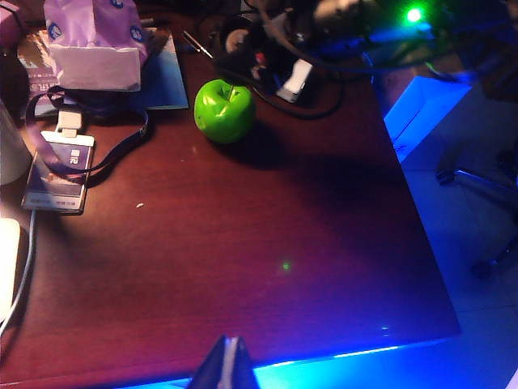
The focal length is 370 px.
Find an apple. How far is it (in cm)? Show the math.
Pixel: (224, 109)
Endpoints: (194, 102), (253, 121)
Size in the image = √((253 - 194)² + (121 - 102)²) = 62 px
Actual size ≈ 7.7 cm
Depth = focal length · actual size / size in the image = 370 · 7.7 / 62 = 46.0 cm
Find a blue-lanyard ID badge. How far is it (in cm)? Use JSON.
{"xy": [59, 169], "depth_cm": 42.8}
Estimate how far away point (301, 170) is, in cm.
51.6
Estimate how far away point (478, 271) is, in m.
1.40
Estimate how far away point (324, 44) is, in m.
0.32
